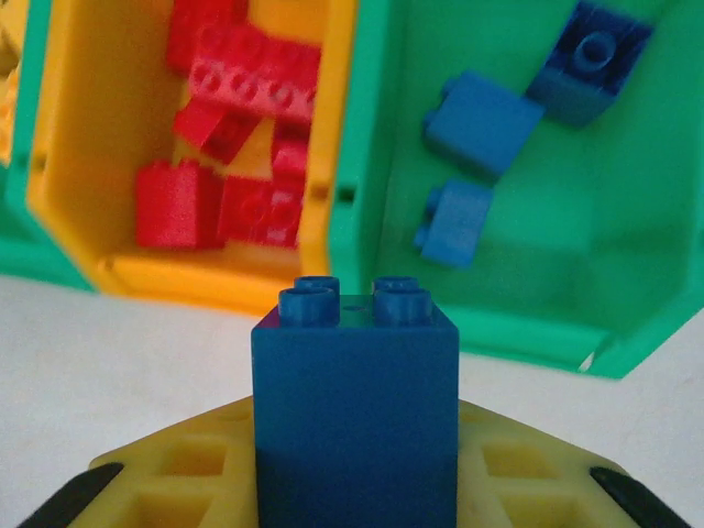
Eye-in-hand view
| depth at the blue-filled green bin at [638, 242] (mm) | 157 |
| point [145, 183] z distance from camera (mm) | 206 |
| measured depth of point [670, 388] (mm) | 200 |
